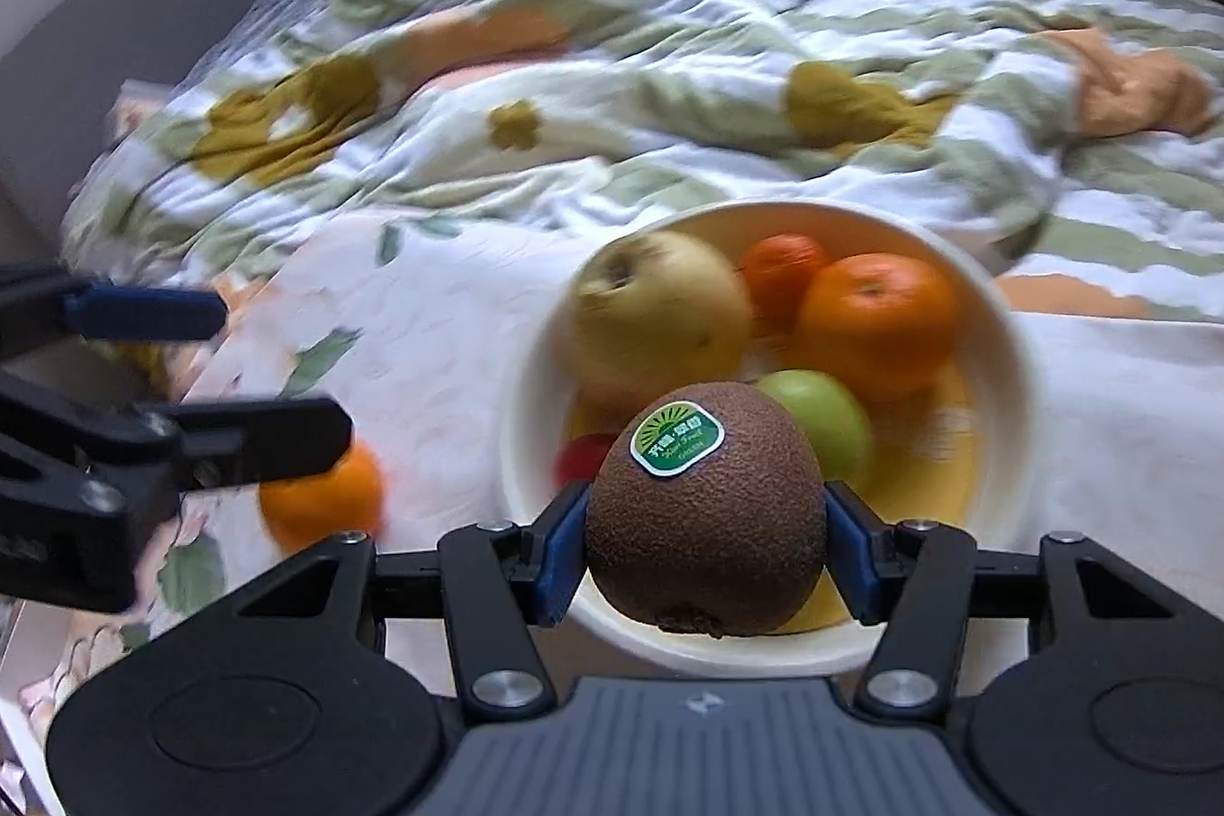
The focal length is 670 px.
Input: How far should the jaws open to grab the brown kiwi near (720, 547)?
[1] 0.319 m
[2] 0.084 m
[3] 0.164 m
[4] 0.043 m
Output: 4
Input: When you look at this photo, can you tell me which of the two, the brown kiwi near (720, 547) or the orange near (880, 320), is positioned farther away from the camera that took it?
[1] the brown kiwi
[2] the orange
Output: 2
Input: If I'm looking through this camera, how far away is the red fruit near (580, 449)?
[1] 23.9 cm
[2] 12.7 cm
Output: 1
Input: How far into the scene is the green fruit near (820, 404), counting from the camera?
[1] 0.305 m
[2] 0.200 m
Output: 2
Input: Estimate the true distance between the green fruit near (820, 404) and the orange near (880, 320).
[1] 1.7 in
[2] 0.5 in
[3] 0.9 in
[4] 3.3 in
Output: 1
